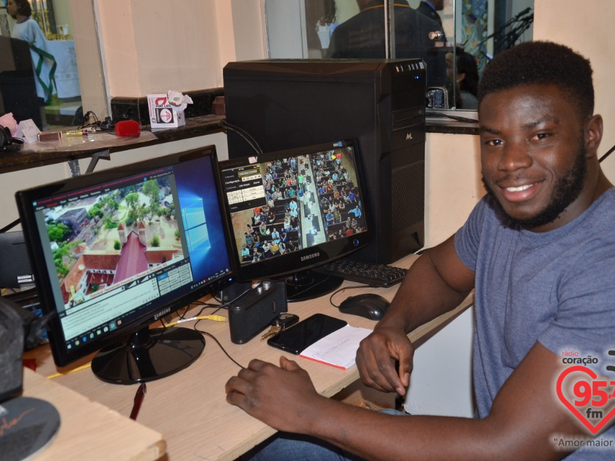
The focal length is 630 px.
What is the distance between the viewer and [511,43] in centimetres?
285

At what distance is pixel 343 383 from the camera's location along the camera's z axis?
1.33 metres

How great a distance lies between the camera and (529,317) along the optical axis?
116 centimetres

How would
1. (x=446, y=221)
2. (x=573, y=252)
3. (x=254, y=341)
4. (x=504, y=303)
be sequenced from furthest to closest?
(x=446, y=221)
(x=254, y=341)
(x=504, y=303)
(x=573, y=252)

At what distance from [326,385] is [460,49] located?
5.64 feet

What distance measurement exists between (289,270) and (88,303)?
0.66 meters

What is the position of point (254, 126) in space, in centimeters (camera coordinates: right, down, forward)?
(-17, -34, 207)

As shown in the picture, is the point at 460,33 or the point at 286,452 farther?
the point at 460,33

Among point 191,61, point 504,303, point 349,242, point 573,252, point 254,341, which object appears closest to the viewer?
point 573,252

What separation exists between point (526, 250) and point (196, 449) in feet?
2.32

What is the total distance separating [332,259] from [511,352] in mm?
697

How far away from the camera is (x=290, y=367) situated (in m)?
1.28

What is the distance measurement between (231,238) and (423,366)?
1.09 metres

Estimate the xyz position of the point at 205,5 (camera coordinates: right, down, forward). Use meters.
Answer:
(-0.43, -0.96, 2.71)

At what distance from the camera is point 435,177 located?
2.18 metres

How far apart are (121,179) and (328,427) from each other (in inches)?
24.6

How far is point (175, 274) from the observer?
1396mm

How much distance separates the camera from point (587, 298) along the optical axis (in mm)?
997

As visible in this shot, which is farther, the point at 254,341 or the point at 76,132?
the point at 76,132

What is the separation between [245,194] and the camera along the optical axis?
1662 millimetres

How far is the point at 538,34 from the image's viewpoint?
1884mm

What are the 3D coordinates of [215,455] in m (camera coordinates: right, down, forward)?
(-0.16, 0.38, 1.08)

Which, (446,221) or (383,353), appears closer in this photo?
(383,353)
